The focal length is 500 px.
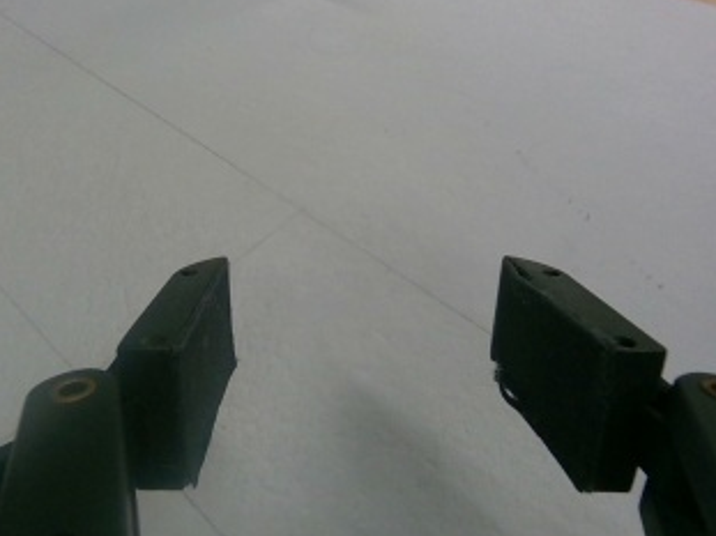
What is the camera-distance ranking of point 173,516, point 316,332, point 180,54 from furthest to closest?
point 180,54, point 316,332, point 173,516

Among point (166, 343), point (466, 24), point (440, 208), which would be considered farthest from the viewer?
point (466, 24)

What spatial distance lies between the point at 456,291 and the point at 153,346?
4.77 inches

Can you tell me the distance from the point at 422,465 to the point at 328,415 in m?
0.029

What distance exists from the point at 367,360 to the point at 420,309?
0.026m

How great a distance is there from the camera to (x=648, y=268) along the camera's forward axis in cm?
18.6

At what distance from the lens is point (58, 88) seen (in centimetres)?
22.4

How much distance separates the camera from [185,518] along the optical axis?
0.121 meters

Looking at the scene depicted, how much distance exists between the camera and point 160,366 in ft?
0.220

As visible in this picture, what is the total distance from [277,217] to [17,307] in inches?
3.61

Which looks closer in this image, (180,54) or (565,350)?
(565,350)

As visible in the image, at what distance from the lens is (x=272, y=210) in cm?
18.7

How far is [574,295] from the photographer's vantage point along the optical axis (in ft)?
0.280

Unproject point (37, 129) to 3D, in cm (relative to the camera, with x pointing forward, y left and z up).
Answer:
(20.5, 13.9, 6.0)

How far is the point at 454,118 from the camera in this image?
23.2 cm

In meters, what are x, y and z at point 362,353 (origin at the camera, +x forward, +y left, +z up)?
(0.154, -0.001, -0.026)

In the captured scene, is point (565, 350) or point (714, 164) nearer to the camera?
point (565, 350)

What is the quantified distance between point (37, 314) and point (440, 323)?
129 millimetres

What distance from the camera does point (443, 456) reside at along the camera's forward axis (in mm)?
138

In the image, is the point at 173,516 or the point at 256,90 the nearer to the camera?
the point at 173,516

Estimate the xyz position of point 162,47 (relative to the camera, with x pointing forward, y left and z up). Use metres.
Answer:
(0.251, 0.102, 0.115)

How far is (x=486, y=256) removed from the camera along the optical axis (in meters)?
0.183

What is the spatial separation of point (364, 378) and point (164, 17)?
23.9 centimetres
